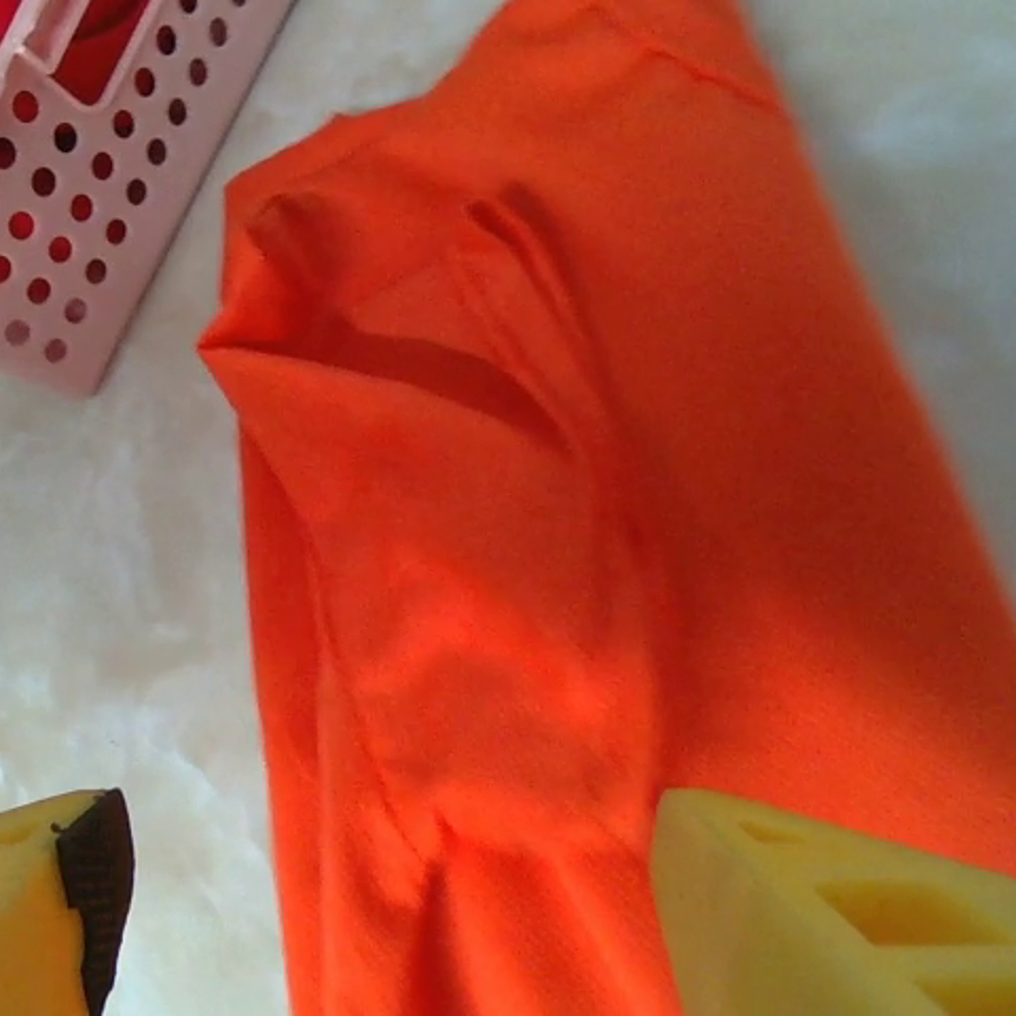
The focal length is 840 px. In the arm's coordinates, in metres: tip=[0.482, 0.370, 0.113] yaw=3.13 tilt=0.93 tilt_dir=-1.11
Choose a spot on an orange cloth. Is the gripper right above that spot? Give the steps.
Orange cloth: at (608, 523)
Going straight down, the gripper lands at: (592, 822)
Gap right in the picture ≈ 0.008 m
Gap up in the picture ≈ 0.056 m
Picture right, in the arm's axes = (cos(yaw), sin(yaw)) = (cos(3.13), sin(3.13)) = (-1.000, 0.012)
Picture up, in the arm's axes = (-sin(yaw), cos(yaw)) = (-0.012, -1.000)
Move = gap right × picture right + gap up × picture up = 0.008 × (-1.000, 0.012) + 0.056 × (-0.012, -1.000) = (-0.009, -0.056) m
Goal = tip + move = (0.482, 0.370) + (-0.009, -0.056) = (0.473, 0.314) m
Distance to move = √((-0.009)² + (-0.056)²) = 0.057 m
Lined up (within 0.02 m)? 0.057 ≥ 0.02, so no
